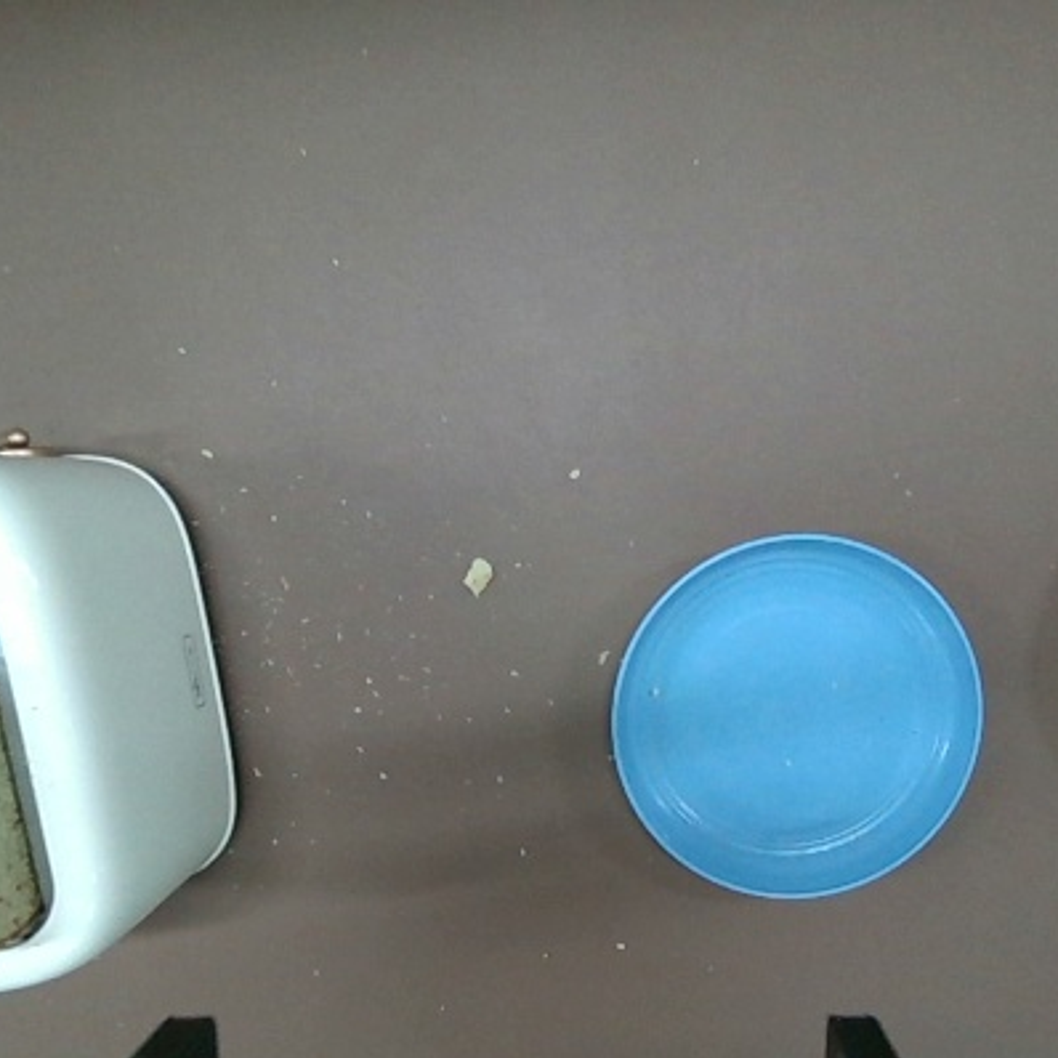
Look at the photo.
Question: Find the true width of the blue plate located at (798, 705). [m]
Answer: Probably around 0.198 m.

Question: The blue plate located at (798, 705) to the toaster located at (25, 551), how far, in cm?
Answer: Best guess: 38.0 cm.

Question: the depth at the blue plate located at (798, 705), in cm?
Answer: Around 56.5 cm.

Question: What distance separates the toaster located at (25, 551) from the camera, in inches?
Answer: That's 15.8 in.

